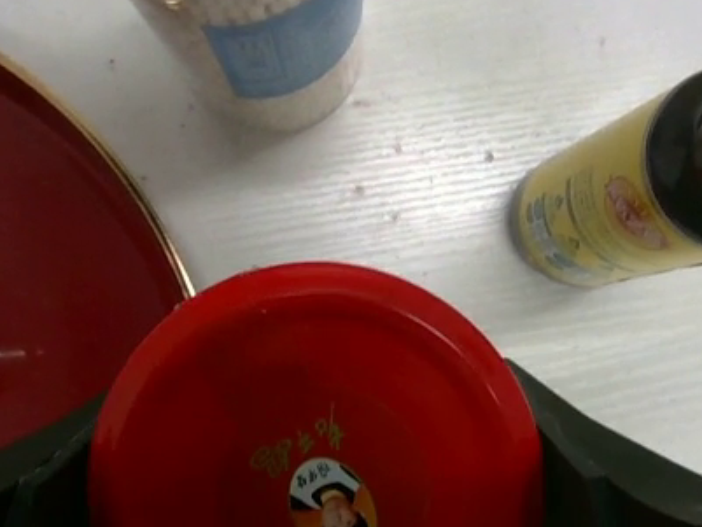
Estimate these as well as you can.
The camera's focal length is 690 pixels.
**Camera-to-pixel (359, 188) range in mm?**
235 millimetres

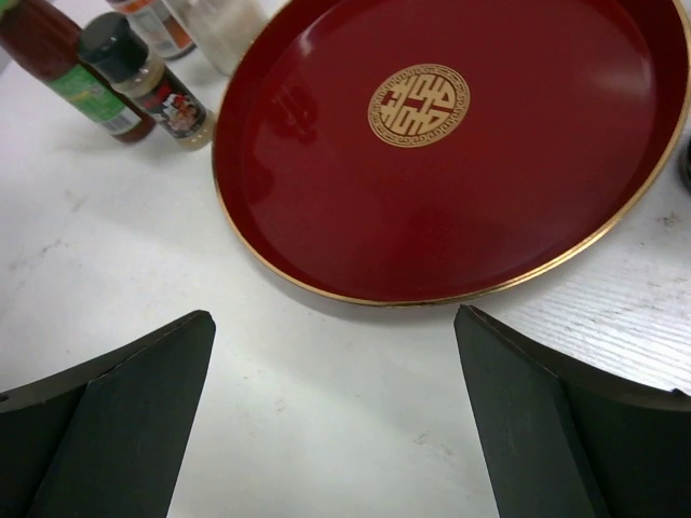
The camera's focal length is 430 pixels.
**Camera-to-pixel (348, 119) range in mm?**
313 millimetres

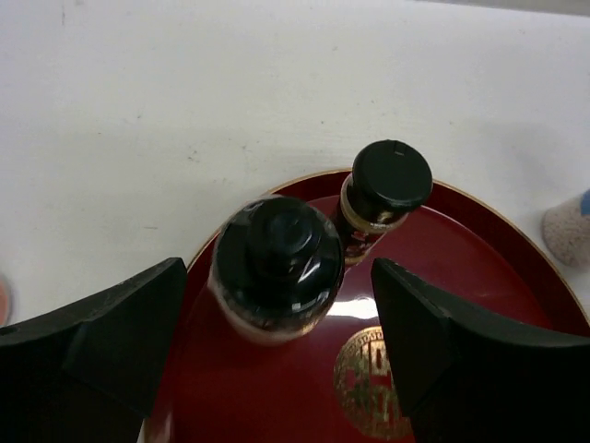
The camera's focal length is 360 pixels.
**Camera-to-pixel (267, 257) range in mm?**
122 millimetres

